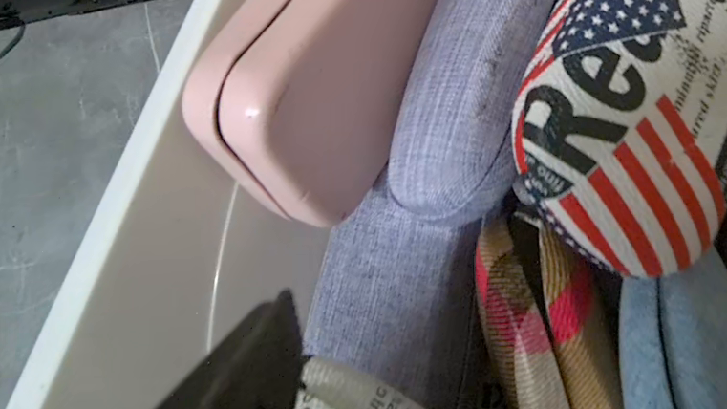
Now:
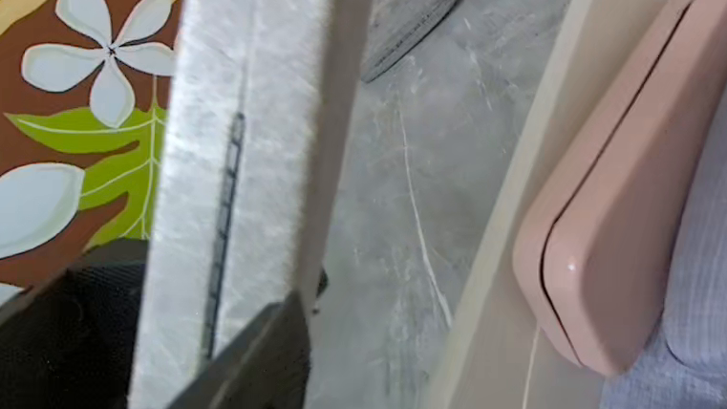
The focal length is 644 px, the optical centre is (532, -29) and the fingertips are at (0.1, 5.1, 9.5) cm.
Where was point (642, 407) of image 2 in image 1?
[367, 252]
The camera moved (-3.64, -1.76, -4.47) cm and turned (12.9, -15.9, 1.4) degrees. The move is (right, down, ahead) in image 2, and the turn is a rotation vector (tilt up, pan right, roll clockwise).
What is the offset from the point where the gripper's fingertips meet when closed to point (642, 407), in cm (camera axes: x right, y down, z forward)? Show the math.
In image 1: (367, 252)
Lens distortion: small
Without the rotation = (367, 252) rotated by (-12.9, 15.9, -1.4) degrees = (550, 436)
Parallax in x = 550 − 642 = -92 px
Pixels from centre = 550 − 532 = 18 px
Depth = (focal length × move right − pixels from centre × move ahead) ÷ parallax = (644 × (-3.64) − 18 × (-4.47)) ÷ (-92) = (-2344.16 − (-80.46)) ÷ (-92) = -2263.7 ÷ (-92) = 24.6 cm
Right of the camera ≈ 4.2 cm
Down from the camera ≈ 15.5 cm
From the fingertips = (right, down, depth) − fingertips = (4.2, 15.5, 24.6) − (0.1, 5.1, 9.5) = (4.1, 10.4, 15.1) cm
Would the fingertips close on that exact spot? no
